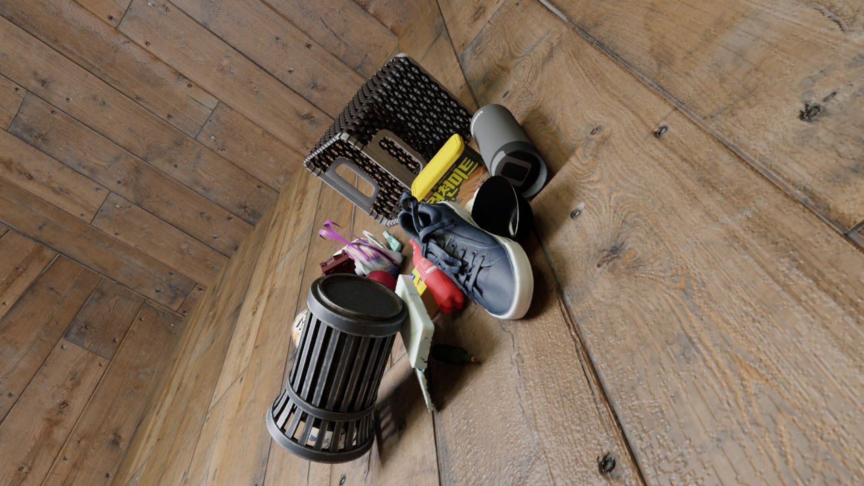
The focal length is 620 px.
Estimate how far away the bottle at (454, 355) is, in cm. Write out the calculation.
Edges: (430, 352), (478, 361)
True span parallel to the image plane: about 6.8 cm
Span in the image = sqrt((478 - 430)^2 + (361 - 352)^2) = 49 px
Depth = focal length * true span / span in the image = 620 * 6.8 / 49 = 86.0 cm
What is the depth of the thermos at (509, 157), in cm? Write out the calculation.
Edges: (477, 110), (537, 194)
True span parallel to the image plane: about 17.2 cm
Span in the image = sqrt((537 - 477)^2 + (194 - 110)^2) = 103 px
Depth = focal length * true span / span in the image = 620 * 17.2 / 103 = 103.5 cm
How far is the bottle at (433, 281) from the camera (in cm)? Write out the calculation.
Edges: (409, 239), (453, 310)
True span parallel to the image plane: about 13.0 cm
Span in the image = sqrt((453 - 409)^2 + (310 - 239)^2) = 84 px
Depth = focal length * true span / span in the image = 620 * 13.0 / 84 = 96.0 cm
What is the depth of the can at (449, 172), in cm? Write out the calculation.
Edges: (468, 144), (419, 201)
True span parallel to the image plane: about 13.3 cm
Span in the image = sqrt((468 - 419)^2 + (201 - 144)^2) = 75 px
Depth = focal length * true span / span in the image = 620 * 13.3 / 75 = 109.9 cm
